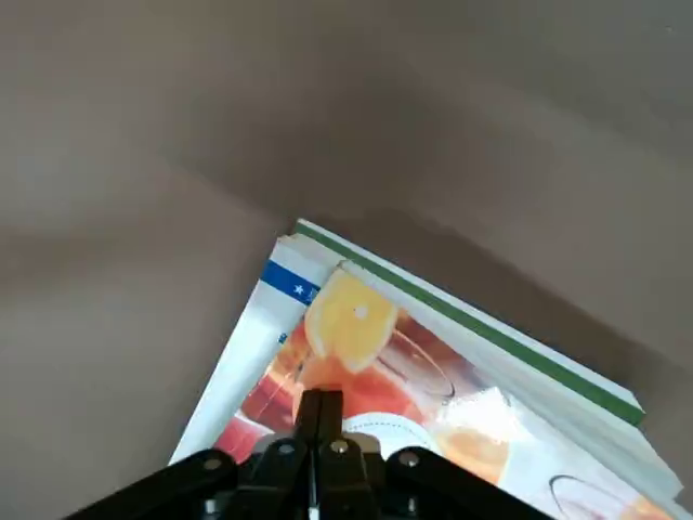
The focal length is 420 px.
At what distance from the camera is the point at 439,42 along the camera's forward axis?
0.180m

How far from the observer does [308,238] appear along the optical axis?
188mm

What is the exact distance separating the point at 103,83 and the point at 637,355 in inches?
11.41

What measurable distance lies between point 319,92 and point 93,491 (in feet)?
0.910

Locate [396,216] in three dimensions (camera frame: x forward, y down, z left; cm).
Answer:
(19.6, -2.1, -2.3)

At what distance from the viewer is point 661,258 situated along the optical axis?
177mm

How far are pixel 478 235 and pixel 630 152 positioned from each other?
0.069 m

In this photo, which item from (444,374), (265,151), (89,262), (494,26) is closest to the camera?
(444,374)

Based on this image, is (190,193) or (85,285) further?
(85,285)

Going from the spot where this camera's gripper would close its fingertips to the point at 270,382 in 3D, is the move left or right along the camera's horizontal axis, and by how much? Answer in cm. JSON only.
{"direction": "left", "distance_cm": 2.1}

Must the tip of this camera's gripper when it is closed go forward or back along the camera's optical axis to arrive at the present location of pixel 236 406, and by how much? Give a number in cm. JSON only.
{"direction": "forward", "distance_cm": 2.0}

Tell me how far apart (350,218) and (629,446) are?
0.143m

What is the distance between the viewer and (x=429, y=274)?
197 mm

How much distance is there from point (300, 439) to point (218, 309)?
0.124 metres

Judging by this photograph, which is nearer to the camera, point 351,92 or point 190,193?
point 351,92

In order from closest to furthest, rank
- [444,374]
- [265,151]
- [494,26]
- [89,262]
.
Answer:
[444,374]
[494,26]
[265,151]
[89,262]

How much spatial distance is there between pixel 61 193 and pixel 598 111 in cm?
27.1

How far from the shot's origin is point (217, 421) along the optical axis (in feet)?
0.592

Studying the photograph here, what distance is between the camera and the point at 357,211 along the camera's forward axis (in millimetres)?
199

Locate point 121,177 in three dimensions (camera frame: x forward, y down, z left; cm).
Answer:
(22.2, -4.5, 12.0)

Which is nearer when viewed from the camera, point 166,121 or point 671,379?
point 671,379

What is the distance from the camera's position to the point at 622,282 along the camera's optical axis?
0.181 metres

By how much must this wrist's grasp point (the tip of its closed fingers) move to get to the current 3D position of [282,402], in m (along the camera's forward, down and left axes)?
(0.005, -0.001, 0.017)

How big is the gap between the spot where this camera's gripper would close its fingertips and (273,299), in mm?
46

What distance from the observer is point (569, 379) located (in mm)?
180

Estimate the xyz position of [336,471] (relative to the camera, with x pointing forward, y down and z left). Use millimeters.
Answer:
(97, 49, 3)

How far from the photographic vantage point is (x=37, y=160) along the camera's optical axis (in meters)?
0.231
